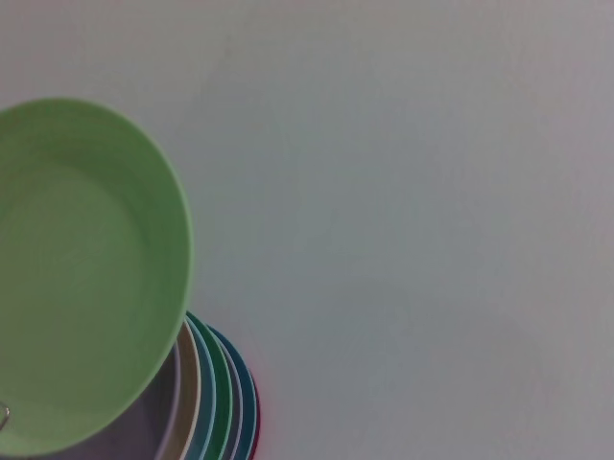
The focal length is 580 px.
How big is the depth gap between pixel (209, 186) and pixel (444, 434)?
approximately 0.110 m
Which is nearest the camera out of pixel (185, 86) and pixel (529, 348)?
pixel (529, 348)
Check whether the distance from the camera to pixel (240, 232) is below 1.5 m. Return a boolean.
true
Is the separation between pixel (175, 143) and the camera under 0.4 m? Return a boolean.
false
